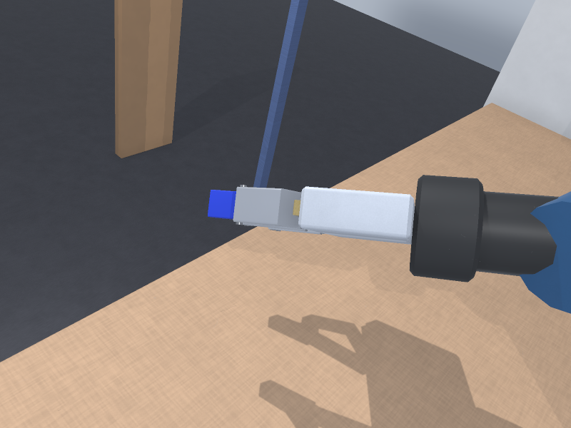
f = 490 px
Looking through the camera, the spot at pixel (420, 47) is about 440.7 centimeters away.
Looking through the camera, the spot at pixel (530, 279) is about 30.4 centimeters away.
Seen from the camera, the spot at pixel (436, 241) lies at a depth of 29.8 centimeters.
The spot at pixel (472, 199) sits 29.7 centimeters from the camera.
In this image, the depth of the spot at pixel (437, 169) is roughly 69.5 centimeters.
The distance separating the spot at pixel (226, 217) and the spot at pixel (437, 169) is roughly 45.0 centimeters.
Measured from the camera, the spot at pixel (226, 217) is 33.3 centimeters away.
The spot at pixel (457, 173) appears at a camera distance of 69.7 centimeters.
